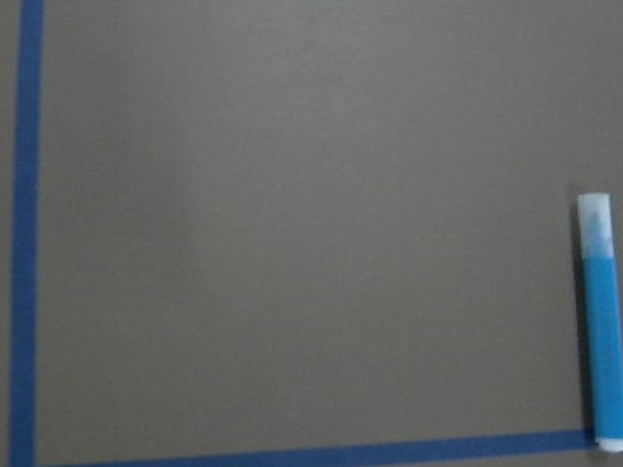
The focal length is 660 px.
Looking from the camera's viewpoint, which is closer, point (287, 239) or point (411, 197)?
point (287, 239)

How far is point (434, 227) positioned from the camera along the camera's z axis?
13.21 inches

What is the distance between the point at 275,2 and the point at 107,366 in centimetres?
19.4

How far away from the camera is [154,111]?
0.305m

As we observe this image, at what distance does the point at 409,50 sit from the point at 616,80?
133mm

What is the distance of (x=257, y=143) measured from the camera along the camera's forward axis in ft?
1.038

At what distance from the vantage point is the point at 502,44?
0.368 meters

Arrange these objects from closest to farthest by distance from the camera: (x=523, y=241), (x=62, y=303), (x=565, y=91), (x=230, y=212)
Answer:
(x=62, y=303), (x=230, y=212), (x=523, y=241), (x=565, y=91)

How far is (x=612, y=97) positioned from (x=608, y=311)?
0.128 metres

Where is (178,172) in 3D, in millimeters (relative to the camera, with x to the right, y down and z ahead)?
(-61, -28, 303)

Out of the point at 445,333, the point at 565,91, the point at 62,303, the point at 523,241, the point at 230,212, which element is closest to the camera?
the point at 62,303

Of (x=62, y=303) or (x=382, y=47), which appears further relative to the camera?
(x=382, y=47)

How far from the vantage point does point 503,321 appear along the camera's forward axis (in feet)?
1.109

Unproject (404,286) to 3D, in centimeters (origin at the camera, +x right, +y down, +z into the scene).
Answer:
(4.5, 2.6, 32.5)

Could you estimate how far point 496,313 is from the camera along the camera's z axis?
1.107ft

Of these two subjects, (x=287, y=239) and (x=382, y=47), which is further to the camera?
(x=382, y=47)

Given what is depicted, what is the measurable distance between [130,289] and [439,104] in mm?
184

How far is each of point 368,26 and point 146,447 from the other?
23.2cm

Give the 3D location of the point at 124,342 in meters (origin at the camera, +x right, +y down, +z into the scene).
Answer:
(-0.080, 0.046, 0.284)

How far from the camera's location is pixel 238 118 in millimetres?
316

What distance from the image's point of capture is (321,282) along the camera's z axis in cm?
31.4

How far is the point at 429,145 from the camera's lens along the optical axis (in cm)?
34.3

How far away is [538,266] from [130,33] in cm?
23.7
